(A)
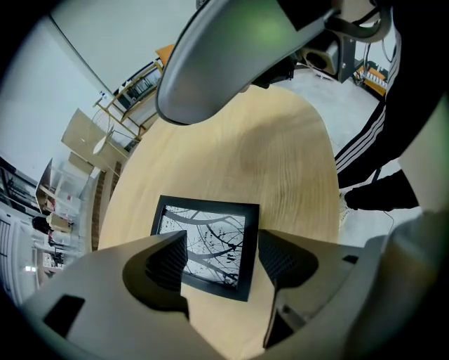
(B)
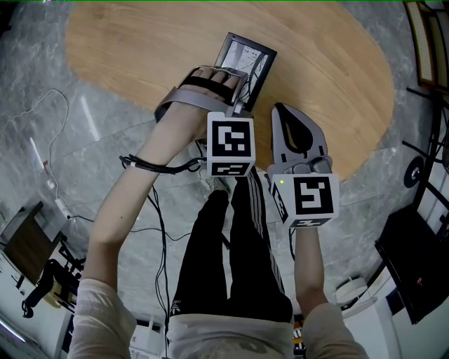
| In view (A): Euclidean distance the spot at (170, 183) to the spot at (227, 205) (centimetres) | 11.6 |
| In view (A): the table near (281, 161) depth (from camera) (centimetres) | 14.4 |
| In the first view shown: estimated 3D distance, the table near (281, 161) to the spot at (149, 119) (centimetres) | 166.5 |
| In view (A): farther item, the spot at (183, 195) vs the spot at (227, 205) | spot at (183, 195) |
